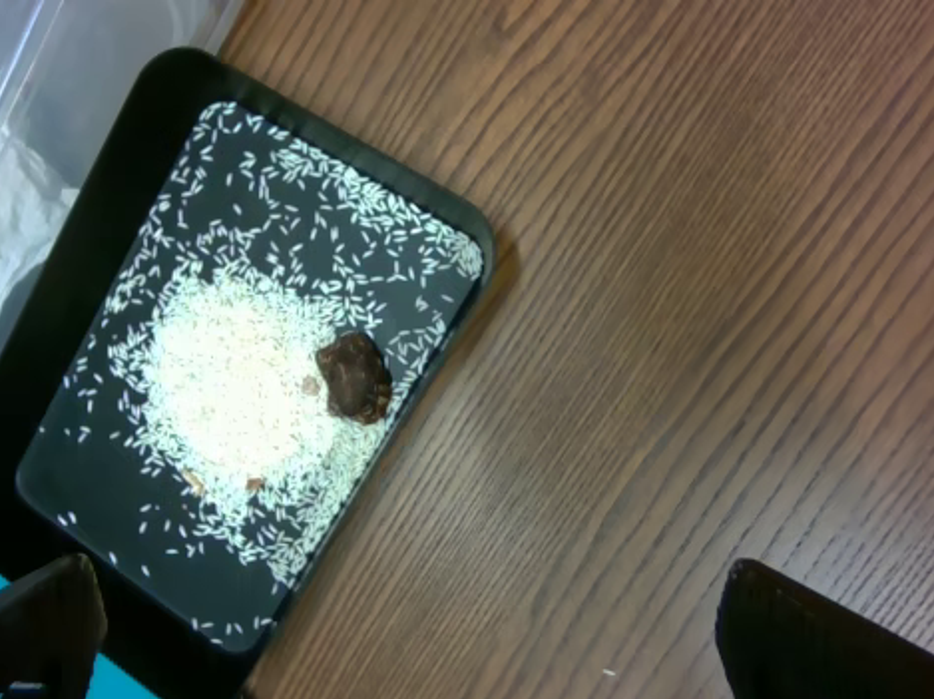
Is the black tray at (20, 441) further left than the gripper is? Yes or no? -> Yes.
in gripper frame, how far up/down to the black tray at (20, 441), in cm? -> 11.7cm down.
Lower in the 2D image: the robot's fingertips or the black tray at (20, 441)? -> The robot's fingertips.
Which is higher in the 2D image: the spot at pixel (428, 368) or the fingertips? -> The spot at pixel (428, 368).
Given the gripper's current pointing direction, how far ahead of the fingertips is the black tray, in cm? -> Roughly 22.7cm.
